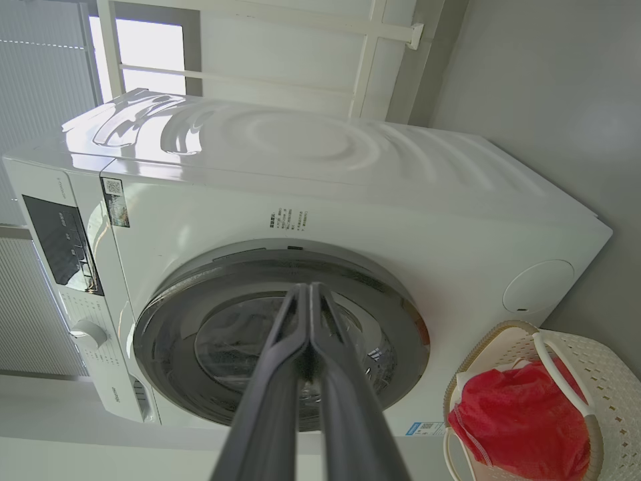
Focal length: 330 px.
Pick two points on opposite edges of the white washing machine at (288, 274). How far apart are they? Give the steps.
True span ≈ 78.3 cm
Edges: (35, 241), (551, 310)
Span in the image = √((551 − 35)² + (310 − 241)²) = 521 px
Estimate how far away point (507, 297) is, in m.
0.491
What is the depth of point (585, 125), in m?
0.538
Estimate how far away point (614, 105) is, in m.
0.483
